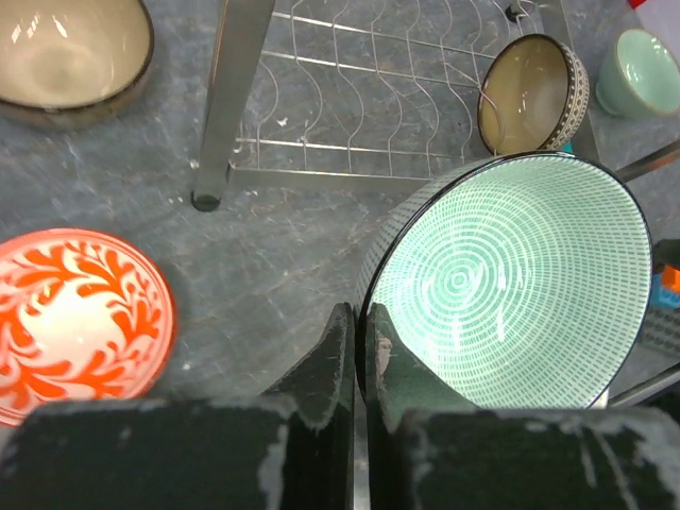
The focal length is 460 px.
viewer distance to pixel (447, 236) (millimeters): 168
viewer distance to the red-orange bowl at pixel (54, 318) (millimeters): 308
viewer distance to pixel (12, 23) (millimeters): 339
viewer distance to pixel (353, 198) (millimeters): 431
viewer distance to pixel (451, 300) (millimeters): 183
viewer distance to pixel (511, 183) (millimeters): 153
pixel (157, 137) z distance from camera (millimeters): 386
